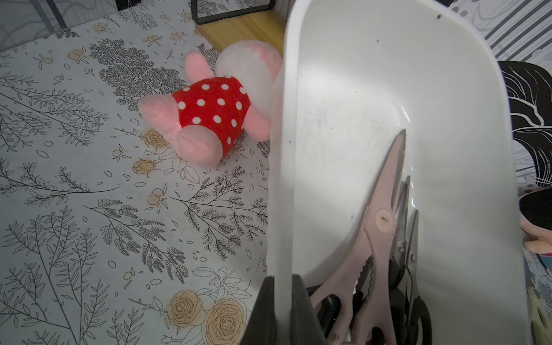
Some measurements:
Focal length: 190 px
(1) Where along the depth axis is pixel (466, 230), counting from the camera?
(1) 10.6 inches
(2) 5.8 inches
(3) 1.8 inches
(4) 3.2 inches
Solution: (2)
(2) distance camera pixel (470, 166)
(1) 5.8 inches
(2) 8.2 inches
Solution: (1)
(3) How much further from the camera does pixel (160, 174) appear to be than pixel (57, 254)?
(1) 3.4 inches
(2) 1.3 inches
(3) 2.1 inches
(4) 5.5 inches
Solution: (3)
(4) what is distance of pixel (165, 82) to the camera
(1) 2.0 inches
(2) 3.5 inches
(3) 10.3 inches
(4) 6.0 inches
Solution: (3)
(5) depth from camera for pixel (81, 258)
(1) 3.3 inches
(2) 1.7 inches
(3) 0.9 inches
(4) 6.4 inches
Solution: (4)
